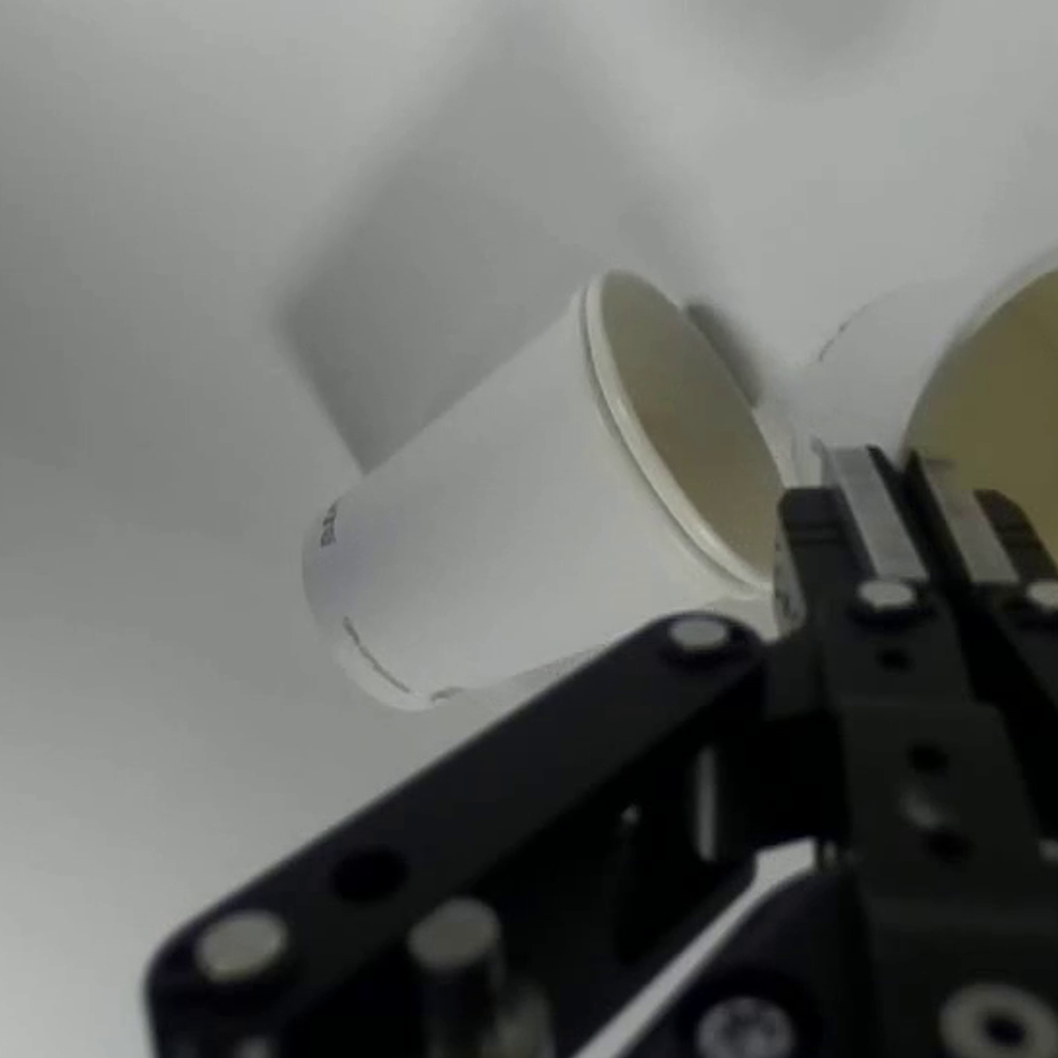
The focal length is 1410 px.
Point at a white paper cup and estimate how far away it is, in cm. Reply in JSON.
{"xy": [561, 519], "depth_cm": 25.9}
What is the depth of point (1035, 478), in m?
0.261
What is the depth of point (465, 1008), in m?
0.085
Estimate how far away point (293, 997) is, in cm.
8.1
